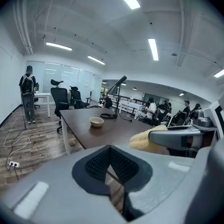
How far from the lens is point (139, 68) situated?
129.03 inches

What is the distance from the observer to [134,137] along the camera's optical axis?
162 mm

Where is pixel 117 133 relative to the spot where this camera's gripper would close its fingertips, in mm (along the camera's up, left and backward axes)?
(-113, -44, -398)

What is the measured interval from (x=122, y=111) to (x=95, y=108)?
3.27 metres

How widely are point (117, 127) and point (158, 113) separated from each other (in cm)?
208.6

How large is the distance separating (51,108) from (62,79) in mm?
1925

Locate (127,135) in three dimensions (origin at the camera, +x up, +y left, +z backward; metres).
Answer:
(-0.184, -0.122, -0.509)

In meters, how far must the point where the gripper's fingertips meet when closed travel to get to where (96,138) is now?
0.32

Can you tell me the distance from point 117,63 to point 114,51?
89.7 cm

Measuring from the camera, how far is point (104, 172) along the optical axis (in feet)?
0.27

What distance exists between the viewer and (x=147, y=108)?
226.5 centimetres

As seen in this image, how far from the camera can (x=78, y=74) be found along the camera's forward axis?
146.79 inches

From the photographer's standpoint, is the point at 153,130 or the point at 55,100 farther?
the point at 55,100

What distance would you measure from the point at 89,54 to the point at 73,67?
52.14 inches

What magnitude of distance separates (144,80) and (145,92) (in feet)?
3.93

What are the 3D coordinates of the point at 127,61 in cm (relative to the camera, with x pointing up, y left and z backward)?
(320.8, -100.3, -352.8)

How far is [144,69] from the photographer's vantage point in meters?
3.14

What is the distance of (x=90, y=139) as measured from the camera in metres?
0.37

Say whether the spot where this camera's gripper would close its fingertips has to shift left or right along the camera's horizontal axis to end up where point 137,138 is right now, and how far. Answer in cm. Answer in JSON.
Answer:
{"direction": "right", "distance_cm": 6.0}

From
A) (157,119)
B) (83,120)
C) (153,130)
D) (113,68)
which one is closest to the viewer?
(153,130)

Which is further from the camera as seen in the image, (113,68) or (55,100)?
(113,68)

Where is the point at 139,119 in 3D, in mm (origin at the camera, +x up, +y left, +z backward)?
(-297, -1149, -2626)

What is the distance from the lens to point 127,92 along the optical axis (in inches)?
203.14

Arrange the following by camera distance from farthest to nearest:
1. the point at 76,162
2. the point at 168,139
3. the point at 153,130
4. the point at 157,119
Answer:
1. the point at 157,119
2. the point at 153,130
3. the point at 168,139
4. the point at 76,162

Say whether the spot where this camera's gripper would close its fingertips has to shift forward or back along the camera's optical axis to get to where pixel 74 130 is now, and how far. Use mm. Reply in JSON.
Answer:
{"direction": "forward", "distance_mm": 295}

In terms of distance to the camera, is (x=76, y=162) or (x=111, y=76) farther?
(x=111, y=76)

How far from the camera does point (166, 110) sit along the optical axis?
184.7 centimetres
